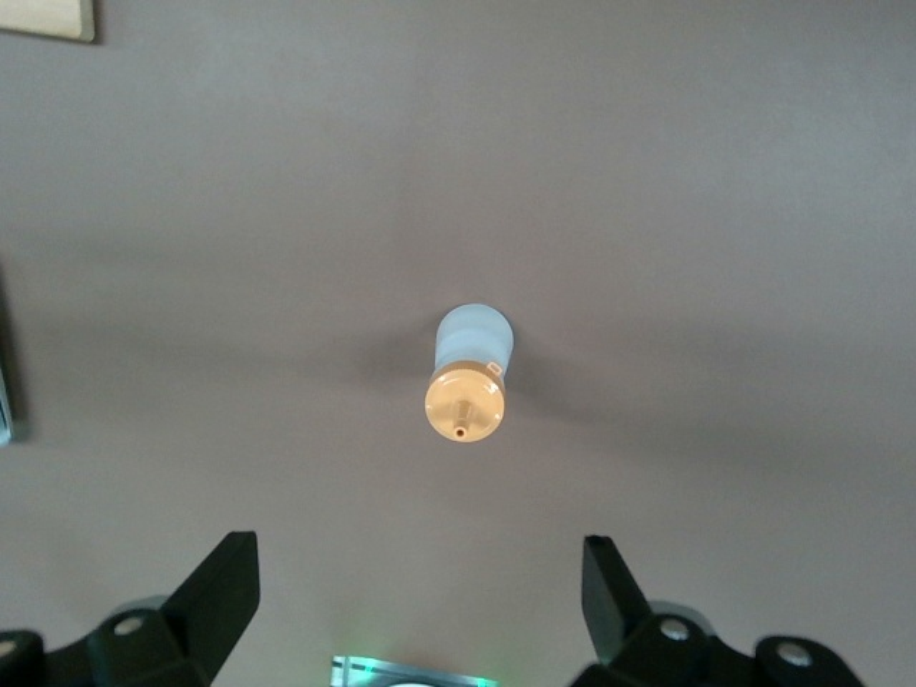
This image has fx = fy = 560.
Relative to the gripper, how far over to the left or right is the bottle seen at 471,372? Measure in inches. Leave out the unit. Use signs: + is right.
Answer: +0.8
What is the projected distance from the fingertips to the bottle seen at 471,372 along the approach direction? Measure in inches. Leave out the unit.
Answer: 8.0
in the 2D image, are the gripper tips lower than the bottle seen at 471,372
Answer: yes
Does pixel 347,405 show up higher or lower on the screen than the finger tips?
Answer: higher
